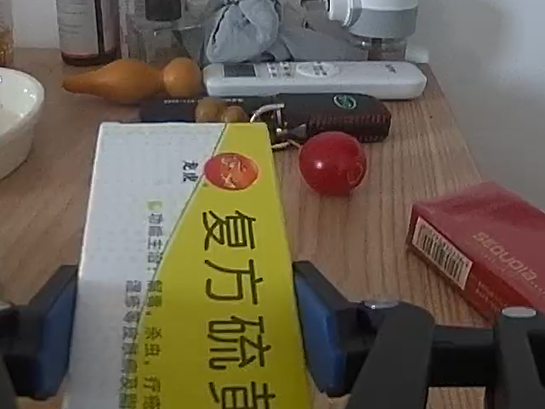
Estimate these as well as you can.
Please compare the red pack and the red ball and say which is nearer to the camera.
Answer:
the red pack
